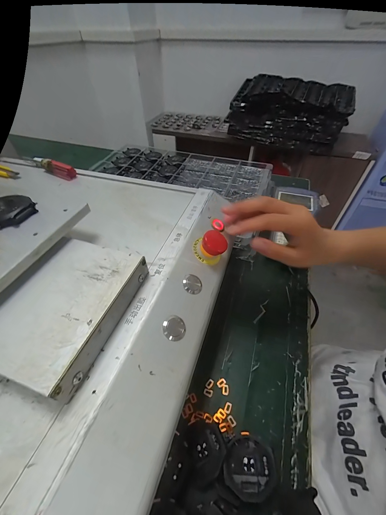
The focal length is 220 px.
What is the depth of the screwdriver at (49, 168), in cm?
37.1
